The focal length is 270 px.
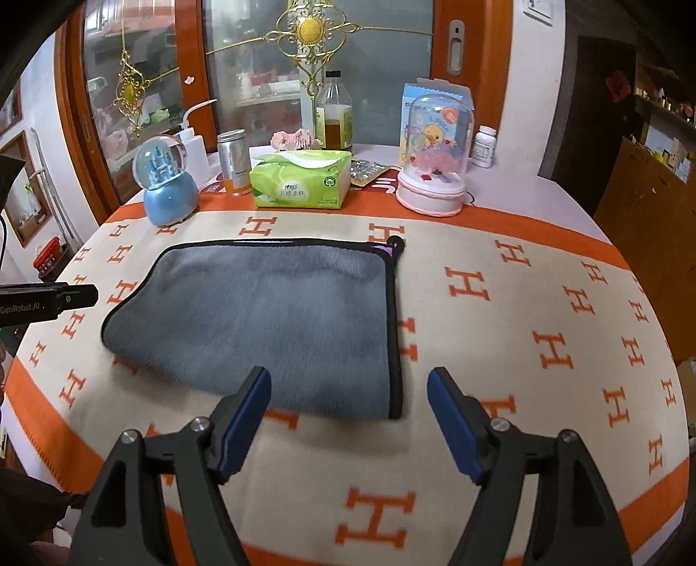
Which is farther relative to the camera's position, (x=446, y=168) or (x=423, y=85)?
(x=423, y=85)

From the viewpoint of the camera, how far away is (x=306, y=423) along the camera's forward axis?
0.180 m

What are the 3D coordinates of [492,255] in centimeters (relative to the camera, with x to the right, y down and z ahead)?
(18.5, -5.7, 30.6)

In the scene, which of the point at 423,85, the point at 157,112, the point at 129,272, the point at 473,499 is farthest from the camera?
the point at 157,112

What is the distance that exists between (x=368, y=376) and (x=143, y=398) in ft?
0.681

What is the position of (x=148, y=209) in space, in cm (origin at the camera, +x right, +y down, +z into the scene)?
(-33.5, -15.0, 33.2)

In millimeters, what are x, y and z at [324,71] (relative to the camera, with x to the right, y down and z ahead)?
(-63, -583, 495)

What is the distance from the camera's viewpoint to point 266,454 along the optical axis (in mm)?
162

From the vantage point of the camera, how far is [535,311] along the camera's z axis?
0.807ft

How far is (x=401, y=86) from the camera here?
1.676 ft

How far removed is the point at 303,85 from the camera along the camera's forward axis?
528 millimetres

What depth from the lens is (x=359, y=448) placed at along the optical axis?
168 millimetres

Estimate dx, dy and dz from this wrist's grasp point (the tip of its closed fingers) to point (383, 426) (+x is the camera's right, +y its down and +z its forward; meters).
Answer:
(0.024, 0.057, 0.049)

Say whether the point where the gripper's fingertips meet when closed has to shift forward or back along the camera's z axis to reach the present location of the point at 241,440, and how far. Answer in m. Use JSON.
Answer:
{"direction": "back", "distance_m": 0.055}

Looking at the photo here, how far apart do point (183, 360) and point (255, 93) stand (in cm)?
73.9

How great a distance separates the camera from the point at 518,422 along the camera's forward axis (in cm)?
17.0

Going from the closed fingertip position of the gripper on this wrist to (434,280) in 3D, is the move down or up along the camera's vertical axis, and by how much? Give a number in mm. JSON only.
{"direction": "up", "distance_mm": 57}

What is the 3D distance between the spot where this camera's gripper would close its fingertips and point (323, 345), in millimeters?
76

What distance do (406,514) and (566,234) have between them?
0.497 meters

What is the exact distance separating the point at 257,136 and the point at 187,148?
32.1 cm

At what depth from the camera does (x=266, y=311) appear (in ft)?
0.760

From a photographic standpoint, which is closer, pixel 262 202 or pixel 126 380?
pixel 126 380

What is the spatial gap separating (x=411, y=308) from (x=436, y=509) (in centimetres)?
17.9

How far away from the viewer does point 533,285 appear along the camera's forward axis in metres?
0.272

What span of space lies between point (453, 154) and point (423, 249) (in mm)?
142

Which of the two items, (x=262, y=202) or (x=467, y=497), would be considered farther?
(x=262, y=202)

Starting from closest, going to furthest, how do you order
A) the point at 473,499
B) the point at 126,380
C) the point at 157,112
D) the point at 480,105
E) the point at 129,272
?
1. the point at 473,499
2. the point at 126,380
3. the point at 129,272
4. the point at 480,105
5. the point at 157,112
